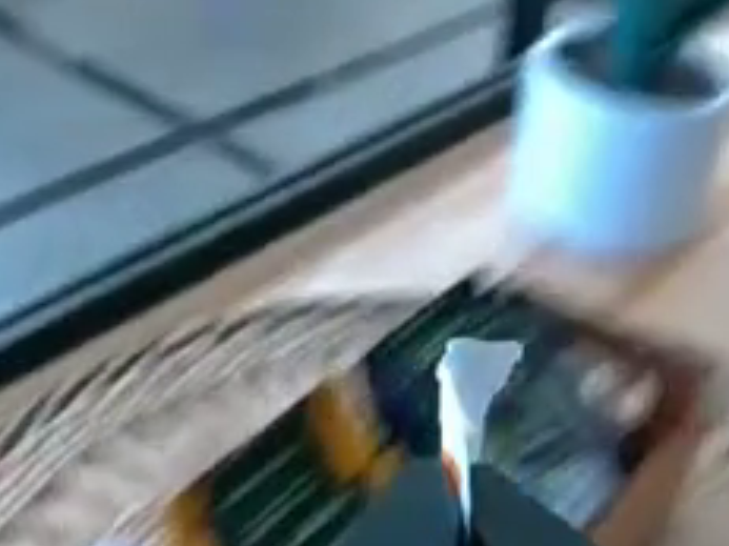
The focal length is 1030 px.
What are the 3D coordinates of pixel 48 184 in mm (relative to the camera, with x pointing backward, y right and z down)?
(-2107, -644, -178)

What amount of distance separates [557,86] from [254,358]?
0.587 ft

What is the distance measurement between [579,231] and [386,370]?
0.213m

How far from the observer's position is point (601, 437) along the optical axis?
0.981 ft

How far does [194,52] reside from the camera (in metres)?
2.652

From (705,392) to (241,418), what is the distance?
159 millimetres

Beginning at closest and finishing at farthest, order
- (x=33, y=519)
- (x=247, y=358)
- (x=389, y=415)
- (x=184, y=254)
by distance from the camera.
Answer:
(x=389, y=415) → (x=33, y=519) → (x=247, y=358) → (x=184, y=254)

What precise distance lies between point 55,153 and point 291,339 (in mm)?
1949

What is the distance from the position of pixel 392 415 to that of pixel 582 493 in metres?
0.060

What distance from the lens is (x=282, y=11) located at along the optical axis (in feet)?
9.440

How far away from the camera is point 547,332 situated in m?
0.310

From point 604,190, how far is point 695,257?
0.053 metres

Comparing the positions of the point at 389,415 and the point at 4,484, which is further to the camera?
the point at 4,484

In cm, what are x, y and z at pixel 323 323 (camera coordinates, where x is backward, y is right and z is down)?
(-40.8, -1.6, 2.1)

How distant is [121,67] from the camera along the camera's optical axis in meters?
2.563

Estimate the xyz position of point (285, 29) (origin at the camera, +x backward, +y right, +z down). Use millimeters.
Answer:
(-2782, -210, -645)

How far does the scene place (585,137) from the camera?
447mm

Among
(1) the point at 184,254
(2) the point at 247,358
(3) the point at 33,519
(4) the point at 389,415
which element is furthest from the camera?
(1) the point at 184,254

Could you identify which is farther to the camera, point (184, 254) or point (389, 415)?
point (184, 254)

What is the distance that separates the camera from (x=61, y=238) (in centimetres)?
196.5

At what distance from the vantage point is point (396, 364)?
0.938 feet

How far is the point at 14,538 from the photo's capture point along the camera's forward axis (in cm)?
31.7
